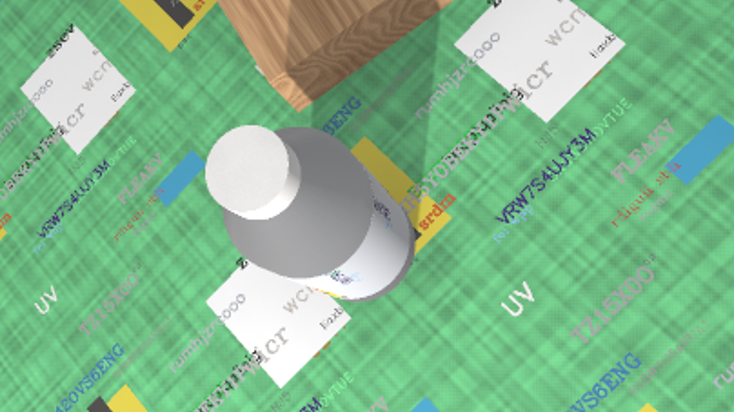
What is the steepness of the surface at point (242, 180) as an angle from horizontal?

approximately 0°

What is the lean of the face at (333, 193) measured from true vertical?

approximately 28°

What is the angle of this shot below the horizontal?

approximately 71°

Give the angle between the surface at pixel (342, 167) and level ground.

approximately 62°

